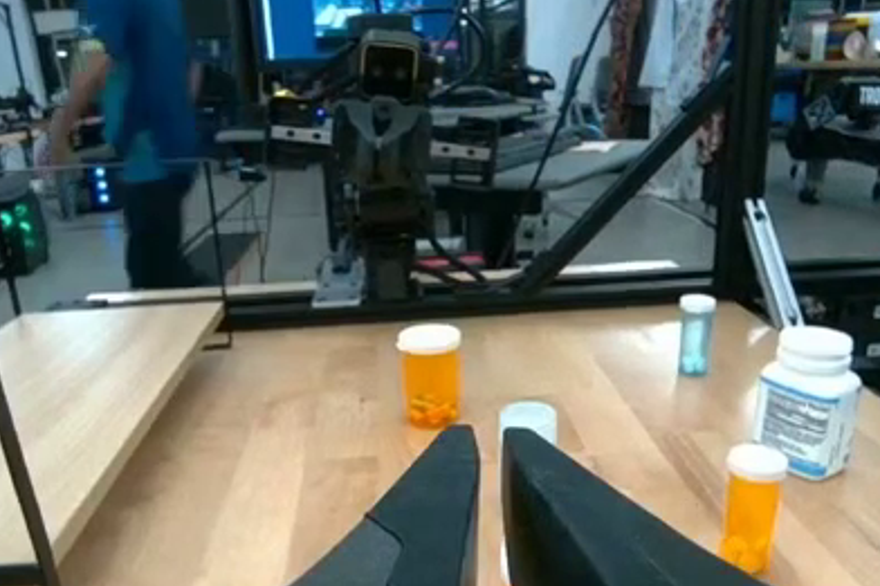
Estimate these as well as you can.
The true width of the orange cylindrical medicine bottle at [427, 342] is 4 centimeters.
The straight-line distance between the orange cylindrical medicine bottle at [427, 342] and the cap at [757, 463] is 23 centimeters.
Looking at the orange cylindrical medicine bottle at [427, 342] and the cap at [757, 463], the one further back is the orange cylindrical medicine bottle.
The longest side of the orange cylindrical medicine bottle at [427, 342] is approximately 7 centimeters.
